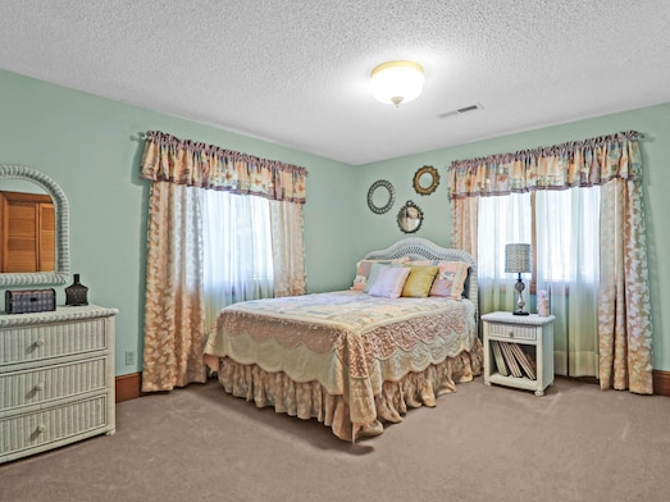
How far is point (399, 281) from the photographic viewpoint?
4.09 meters

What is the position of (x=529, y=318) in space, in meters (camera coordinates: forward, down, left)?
(3.54, 0.58, -1.69)

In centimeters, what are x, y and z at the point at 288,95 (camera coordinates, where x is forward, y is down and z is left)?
(322, -121, 36)

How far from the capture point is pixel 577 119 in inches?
148

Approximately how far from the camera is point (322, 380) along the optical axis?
272 centimetres

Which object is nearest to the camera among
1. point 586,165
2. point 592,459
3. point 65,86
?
point 592,459

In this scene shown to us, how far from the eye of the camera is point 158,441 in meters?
2.62

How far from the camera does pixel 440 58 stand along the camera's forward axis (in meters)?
2.59

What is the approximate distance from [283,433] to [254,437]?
19 cm

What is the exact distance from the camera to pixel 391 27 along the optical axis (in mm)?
2242

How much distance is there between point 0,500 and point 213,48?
2620mm

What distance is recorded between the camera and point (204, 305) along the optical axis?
151 inches

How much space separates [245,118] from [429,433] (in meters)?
2.99

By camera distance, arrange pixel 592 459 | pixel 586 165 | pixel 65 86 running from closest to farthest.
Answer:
pixel 592 459 < pixel 65 86 < pixel 586 165

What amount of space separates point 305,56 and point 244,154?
178 cm

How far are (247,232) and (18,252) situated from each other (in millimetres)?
1902

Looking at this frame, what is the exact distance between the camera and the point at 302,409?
114 inches

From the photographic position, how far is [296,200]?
470 centimetres

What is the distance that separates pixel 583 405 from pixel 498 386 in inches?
26.1

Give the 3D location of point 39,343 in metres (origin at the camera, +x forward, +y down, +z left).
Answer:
(2.50, 0.55, 1.76)

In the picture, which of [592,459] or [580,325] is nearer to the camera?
[592,459]

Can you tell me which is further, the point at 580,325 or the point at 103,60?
the point at 580,325

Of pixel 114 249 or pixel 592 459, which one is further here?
pixel 114 249
